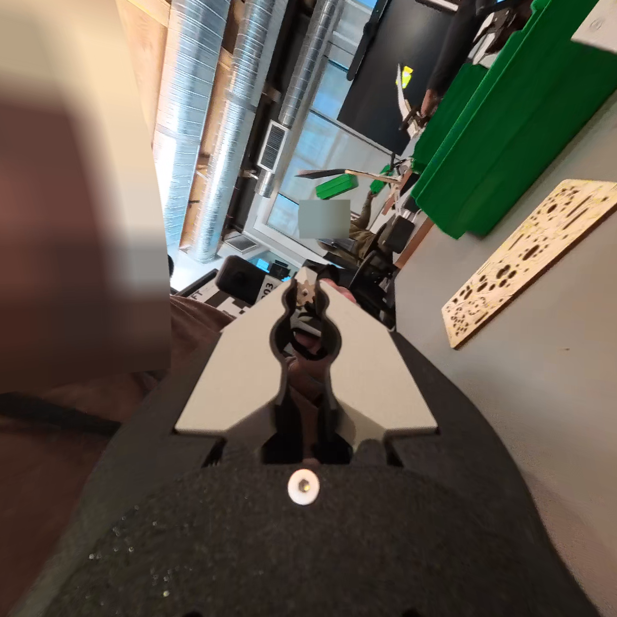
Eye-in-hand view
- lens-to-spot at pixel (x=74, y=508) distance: 19 centimeters
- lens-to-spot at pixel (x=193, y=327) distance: 34 centimeters
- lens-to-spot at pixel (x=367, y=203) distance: 216 centimeters
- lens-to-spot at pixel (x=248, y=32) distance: 259 centimeters
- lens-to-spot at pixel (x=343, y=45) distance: 391 centimeters
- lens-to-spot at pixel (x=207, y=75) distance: 243 centimeters
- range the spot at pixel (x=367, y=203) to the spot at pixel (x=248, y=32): 222 centimeters
